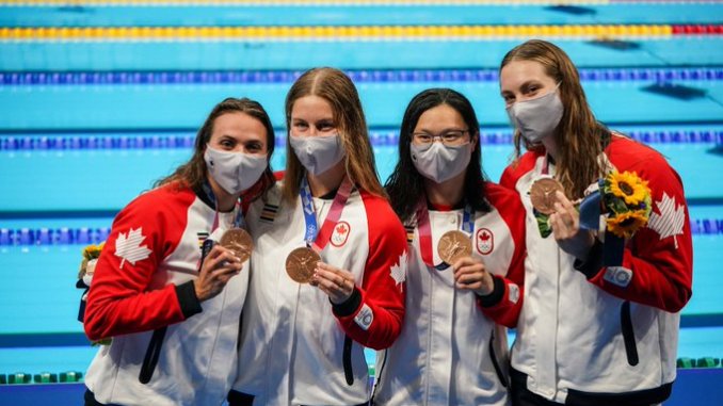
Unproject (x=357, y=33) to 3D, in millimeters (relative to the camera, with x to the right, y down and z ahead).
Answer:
(-35, -1595, 16359)

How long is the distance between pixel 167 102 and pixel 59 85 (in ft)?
3.18

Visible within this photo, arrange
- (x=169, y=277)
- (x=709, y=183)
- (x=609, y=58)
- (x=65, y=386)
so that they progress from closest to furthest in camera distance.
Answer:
(x=169, y=277)
(x=65, y=386)
(x=709, y=183)
(x=609, y=58)

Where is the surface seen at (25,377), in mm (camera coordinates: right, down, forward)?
(-1503, 781, 7770)

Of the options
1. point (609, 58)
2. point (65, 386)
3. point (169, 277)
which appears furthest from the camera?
point (609, 58)

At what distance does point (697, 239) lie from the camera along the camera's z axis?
37.1ft

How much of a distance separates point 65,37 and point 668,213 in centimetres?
1164

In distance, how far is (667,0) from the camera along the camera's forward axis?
17.8 metres

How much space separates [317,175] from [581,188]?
779mm

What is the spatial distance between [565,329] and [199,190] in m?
1.11

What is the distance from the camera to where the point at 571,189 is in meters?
4.84

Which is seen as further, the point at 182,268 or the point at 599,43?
the point at 599,43

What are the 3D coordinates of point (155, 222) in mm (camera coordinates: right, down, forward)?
(-554, 52, 4668)

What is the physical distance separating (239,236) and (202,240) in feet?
0.55

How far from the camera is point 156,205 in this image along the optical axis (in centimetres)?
472

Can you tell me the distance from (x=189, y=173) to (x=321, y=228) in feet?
1.36

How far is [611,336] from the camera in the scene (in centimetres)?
484

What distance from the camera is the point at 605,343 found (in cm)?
484

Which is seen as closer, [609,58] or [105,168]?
[105,168]

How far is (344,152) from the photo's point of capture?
501cm

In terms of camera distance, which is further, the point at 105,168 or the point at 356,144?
the point at 105,168

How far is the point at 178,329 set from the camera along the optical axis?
188 inches

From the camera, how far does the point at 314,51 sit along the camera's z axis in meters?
15.6
